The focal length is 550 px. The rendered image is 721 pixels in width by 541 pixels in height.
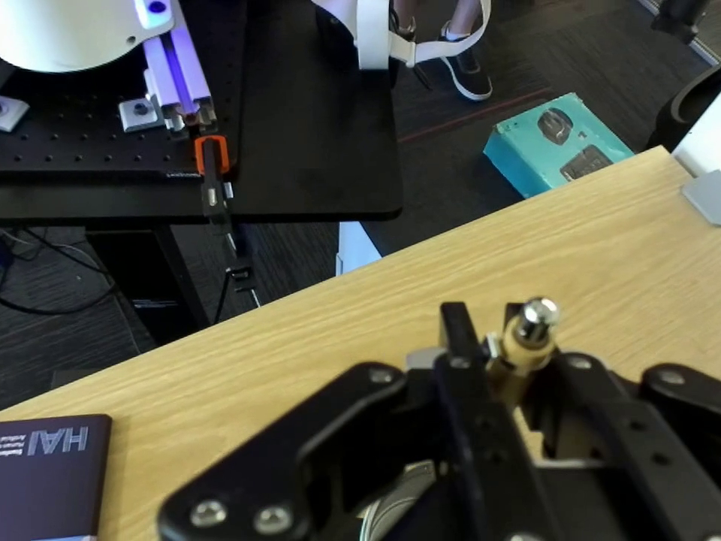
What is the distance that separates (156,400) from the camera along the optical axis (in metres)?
0.428

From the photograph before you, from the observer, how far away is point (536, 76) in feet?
5.912

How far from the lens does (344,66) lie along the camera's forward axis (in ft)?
2.008

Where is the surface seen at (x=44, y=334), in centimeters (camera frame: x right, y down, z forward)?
(-71.5, 14.6, 129.3)

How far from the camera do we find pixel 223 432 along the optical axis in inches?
16.47

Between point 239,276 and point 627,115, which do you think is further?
point 627,115

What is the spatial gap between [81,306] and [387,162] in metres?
1.037

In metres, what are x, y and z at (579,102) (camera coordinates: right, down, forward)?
(0.342, -0.263, 0.845)

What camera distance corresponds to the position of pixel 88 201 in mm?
508

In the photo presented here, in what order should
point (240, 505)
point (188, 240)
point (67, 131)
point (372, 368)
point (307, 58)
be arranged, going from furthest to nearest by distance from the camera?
point (188, 240) > point (307, 58) > point (67, 131) > point (372, 368) > point (240, 505)

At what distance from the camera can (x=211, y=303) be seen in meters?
1.313

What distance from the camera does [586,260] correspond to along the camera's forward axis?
0.512 metres

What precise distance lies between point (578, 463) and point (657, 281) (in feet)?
1.565

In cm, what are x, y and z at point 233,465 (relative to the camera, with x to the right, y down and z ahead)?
(-2.1, 3.3, 9.4)

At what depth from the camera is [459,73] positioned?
173.6 centimetres

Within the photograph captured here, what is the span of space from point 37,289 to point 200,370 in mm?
1088

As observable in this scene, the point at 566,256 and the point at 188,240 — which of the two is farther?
the point at 188,240

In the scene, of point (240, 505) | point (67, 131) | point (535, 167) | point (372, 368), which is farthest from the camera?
point (535, 167)

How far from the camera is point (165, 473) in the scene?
40.2cm

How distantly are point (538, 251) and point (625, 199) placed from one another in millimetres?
121

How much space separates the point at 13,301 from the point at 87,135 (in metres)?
0.979

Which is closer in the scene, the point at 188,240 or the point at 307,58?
the point at 307,58

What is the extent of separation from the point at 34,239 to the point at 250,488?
1520mm
